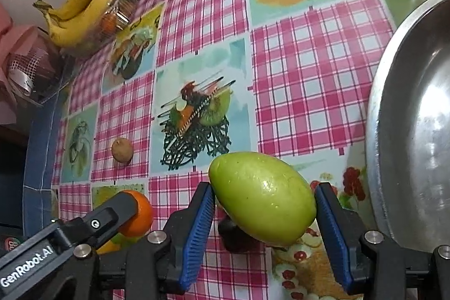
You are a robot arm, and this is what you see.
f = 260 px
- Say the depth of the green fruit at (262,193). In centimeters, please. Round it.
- 10 cm
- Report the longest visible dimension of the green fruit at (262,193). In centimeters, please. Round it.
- 5 cm
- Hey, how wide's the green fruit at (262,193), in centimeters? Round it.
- 4 cm
